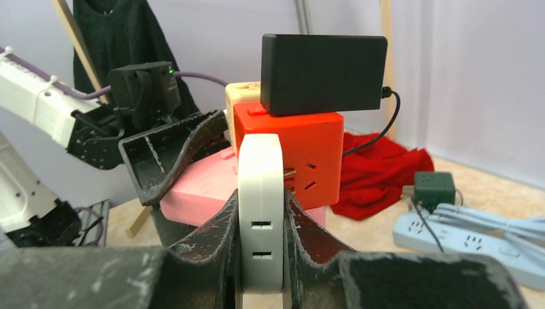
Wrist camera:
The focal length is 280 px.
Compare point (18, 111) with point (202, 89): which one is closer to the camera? point (18, 111)
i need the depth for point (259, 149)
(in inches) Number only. 4.5
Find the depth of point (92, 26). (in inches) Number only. 19.6
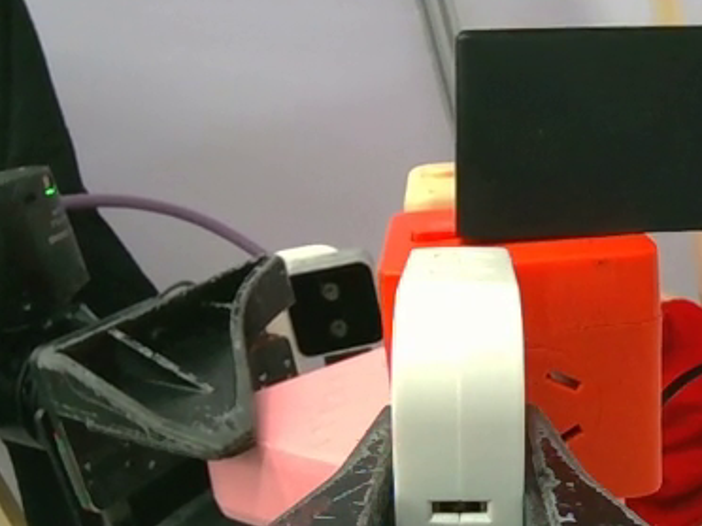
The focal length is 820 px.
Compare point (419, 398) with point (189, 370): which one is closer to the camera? point (419, 398)
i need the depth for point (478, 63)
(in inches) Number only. 6.8
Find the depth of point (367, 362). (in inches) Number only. 10.7
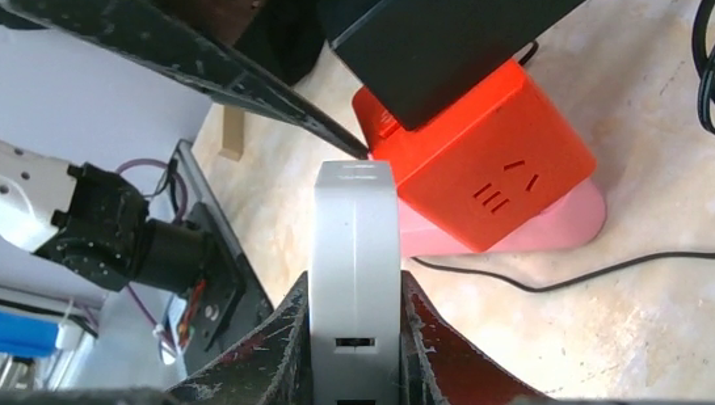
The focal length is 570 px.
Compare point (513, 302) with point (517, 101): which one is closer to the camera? point (517, 101)
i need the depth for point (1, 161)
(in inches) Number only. 17.0
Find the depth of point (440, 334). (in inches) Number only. 4.1
